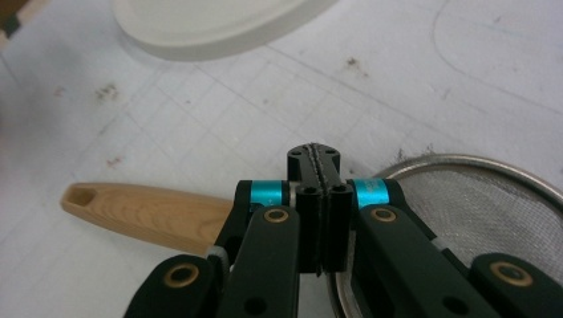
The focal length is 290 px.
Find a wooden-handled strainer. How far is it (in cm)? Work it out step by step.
Location: (153, 212)
Edge pixels: (139, 238), (149, 186)
Size in the image = sqrt((149 - 139)^2 + (238 - 186)^2) = 53 px
True size: about 2.4 cm
Distance = focal length * true size / size in the image = 290 * 2.4 / 53 = 13.1 cm
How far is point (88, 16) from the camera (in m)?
0.237
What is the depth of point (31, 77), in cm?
23.2
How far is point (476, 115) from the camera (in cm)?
10.4
